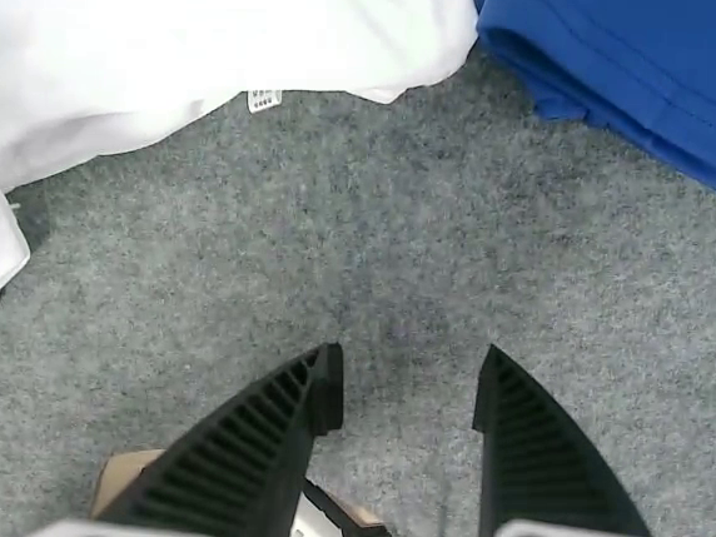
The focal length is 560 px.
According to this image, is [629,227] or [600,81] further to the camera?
[629,227]

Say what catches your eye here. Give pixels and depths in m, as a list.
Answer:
- small label [264,100]: 0.209 m
- blue shirt [642,68]: 0.181 m

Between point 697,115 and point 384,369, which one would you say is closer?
point 697,115

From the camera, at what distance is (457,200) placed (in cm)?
22.0

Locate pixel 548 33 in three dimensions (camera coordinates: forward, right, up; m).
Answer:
(0.163, 0.056, 0.069)

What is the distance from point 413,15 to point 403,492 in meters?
0.207

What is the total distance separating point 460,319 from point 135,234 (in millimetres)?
136

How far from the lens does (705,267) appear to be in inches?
8.92

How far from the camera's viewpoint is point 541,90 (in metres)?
0.184

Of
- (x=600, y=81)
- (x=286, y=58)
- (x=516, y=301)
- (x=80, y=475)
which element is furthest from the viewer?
(x=80, y=475)

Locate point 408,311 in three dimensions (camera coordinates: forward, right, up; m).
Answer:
(0.236, 0.021, -0.018)

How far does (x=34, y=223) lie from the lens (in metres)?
0.229

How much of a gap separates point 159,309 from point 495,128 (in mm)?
154

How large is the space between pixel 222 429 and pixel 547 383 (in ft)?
0.598

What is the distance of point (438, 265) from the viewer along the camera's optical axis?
0.229 metres

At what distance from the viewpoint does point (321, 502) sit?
0.271 metres

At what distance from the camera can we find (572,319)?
0.236 m

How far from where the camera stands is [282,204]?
0.222 m
